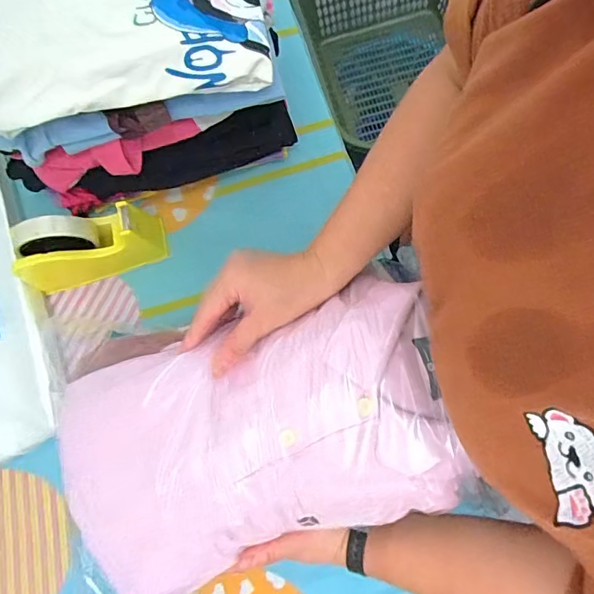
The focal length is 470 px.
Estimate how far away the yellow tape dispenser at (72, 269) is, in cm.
56.4
